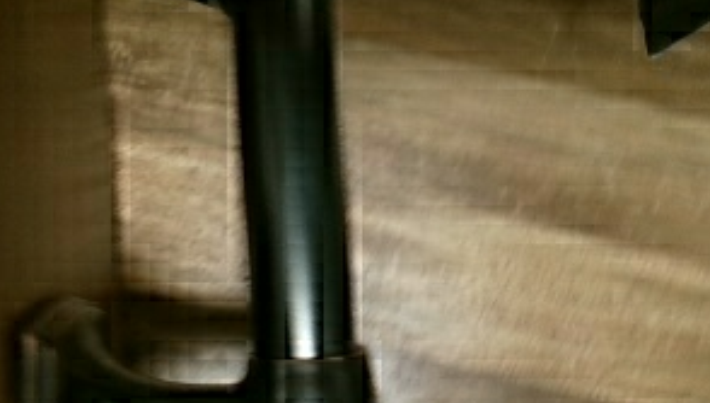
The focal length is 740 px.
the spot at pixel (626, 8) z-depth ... 8.7 inches
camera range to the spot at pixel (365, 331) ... 8.4 inches
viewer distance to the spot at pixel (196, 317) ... 8.2 inches
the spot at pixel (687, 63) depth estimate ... 8.7 inches
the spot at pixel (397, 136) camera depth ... 8.5 inches
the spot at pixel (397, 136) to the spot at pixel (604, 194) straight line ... 2.4 inches
